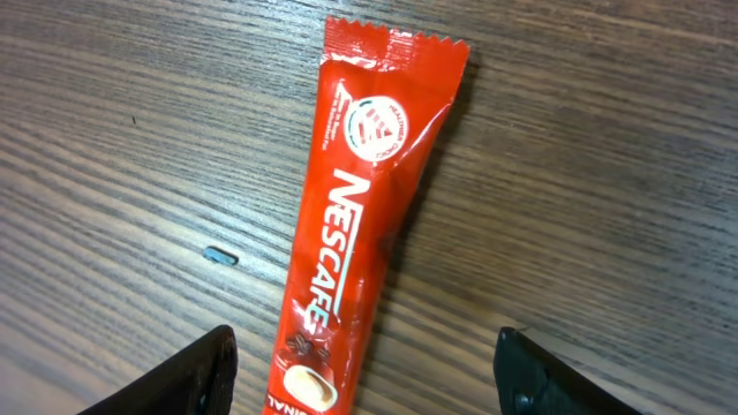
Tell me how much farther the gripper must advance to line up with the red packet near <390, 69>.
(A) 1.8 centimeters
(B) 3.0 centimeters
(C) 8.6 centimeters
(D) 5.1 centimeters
A
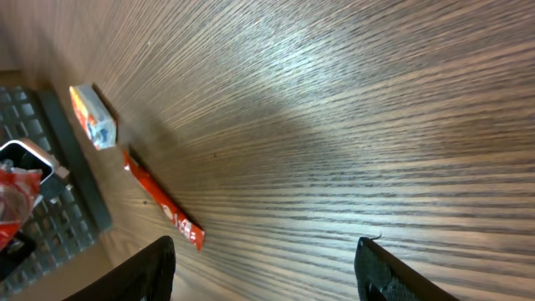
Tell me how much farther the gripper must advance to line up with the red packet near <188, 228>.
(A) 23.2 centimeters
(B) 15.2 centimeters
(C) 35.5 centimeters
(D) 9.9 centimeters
B
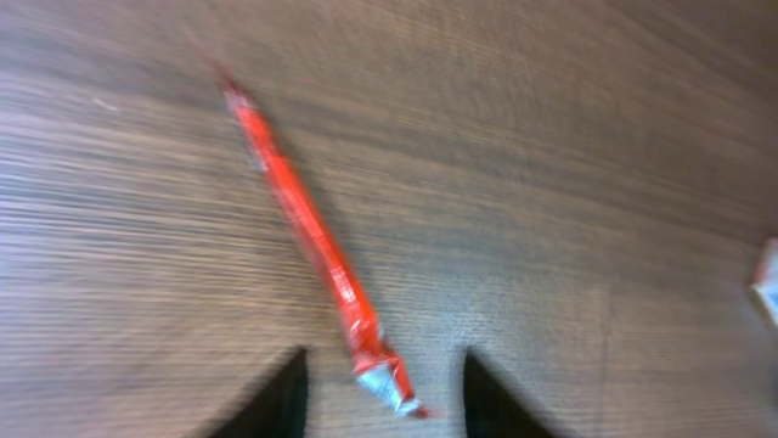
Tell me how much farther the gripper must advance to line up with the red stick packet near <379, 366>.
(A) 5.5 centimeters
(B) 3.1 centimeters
A
